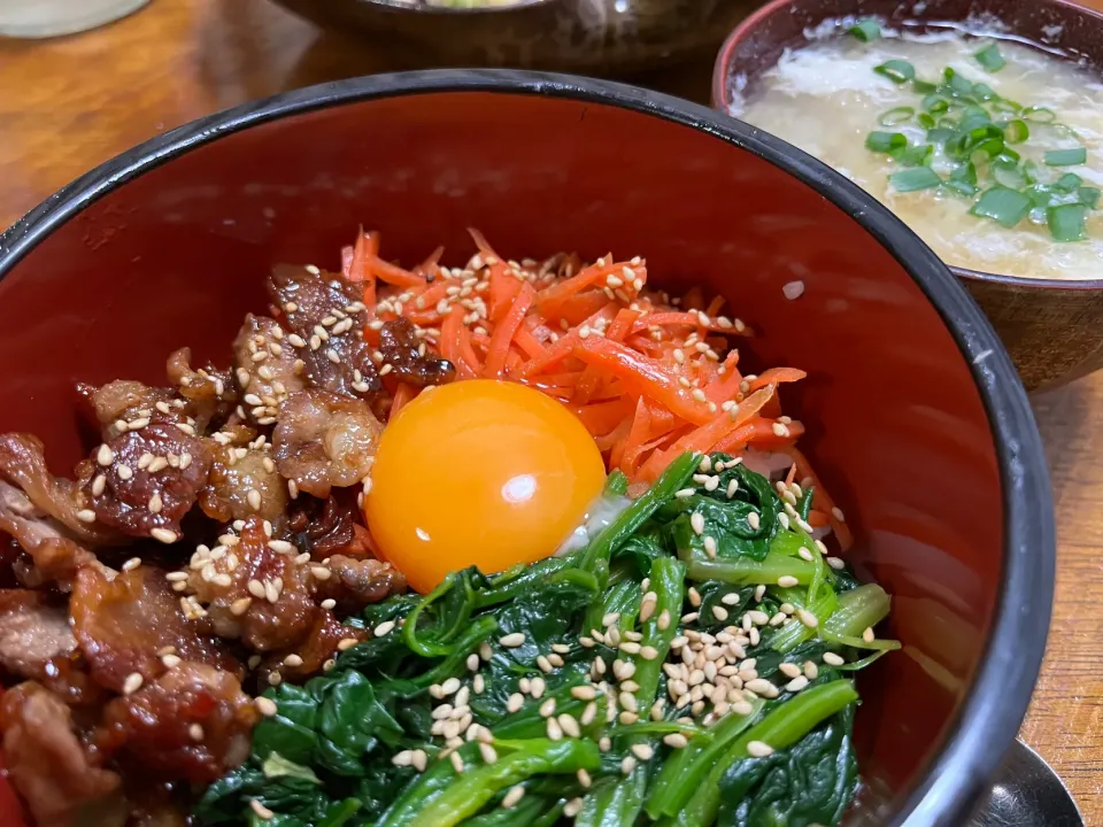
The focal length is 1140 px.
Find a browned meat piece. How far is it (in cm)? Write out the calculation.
Position in the image: (138, 626)
Edges: (69, 603), (239, 665)
Span in the image = √((239 − 69)² + (665 − 603)²) = 181 px
Physical span ≈ 2.6 cm
Depth = focal length × physical span / span in the image = 1140 × 2.6 / 181 = 16.4 cm
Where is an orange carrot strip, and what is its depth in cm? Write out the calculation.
Position in the image: (710, 431)
Edges: (643, 472), (776, 391)
Span in the image = √((776 − 643)² + (472 − 391)²) = 156 px
Physical span ≈ 2.6 cm
Depth = focal length × physical span / span in the image = 1140 × 2.6 / 156 = 19.0 cm
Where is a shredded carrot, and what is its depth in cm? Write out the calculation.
Position in the image: (593, 354)
Edges: (341, 254), (848, 530)
Span in the image = √((848 − 341)² + (530 − 254)²) = 577 px
Physical span ≈ 10.2 cm
Depth = focal length × physical span / span in the image = 1140 × 10.2 / 577 = 20.2 cm
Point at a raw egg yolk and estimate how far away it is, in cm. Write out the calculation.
Position in the image: (479, 480)
Edges: (367, 519), (592, 439)
Span in the image = √((592 − 367)² + (519 − 439)²) = 239 px
Physical span ≈ 3.9 cm
Depth = focal length × physical span / span in the image = 1140 × 3.9 / 239 = 18.6 cm
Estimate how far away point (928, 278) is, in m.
0.166
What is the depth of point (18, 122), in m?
0.267
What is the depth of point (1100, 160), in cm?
24.6
